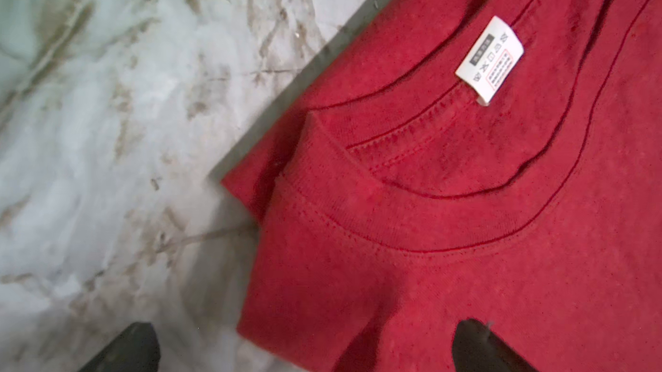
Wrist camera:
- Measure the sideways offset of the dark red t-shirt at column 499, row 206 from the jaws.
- 7.6 centimetres right or so.
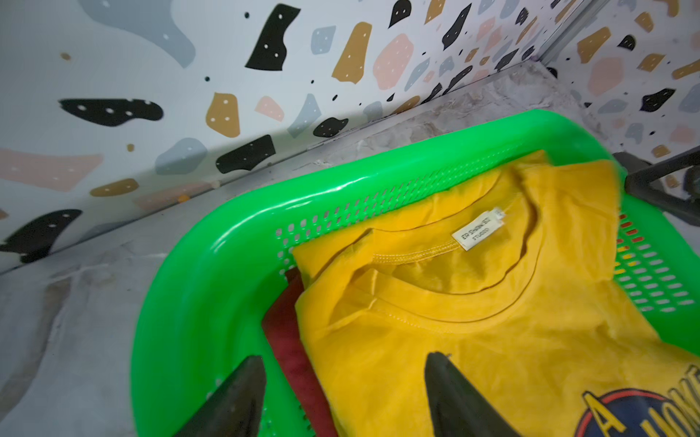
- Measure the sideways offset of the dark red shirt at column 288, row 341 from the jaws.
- 3.5 centimetres left or so.
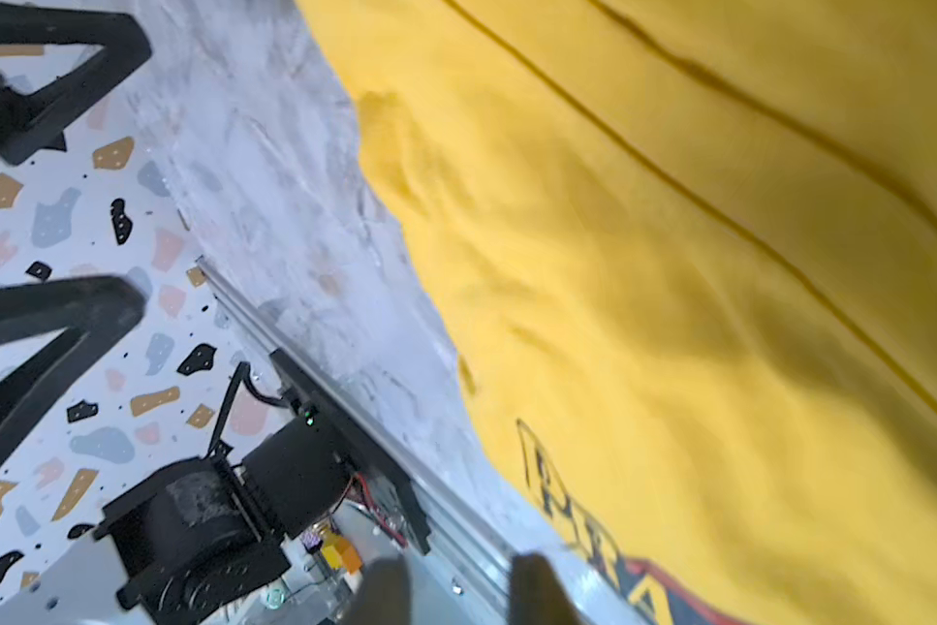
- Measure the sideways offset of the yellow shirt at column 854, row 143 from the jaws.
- 4.2 centimetres right or so.
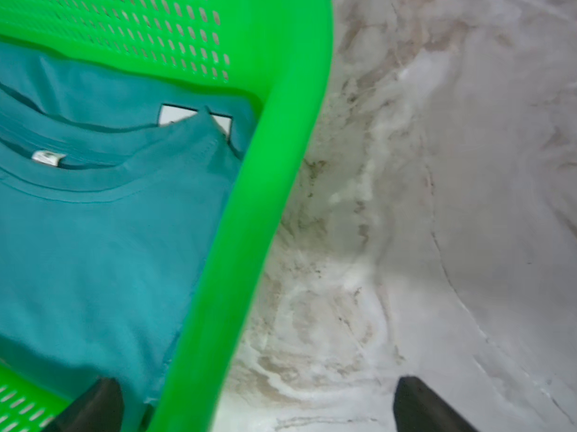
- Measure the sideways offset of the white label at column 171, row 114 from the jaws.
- 5.6 centimetres left or so.
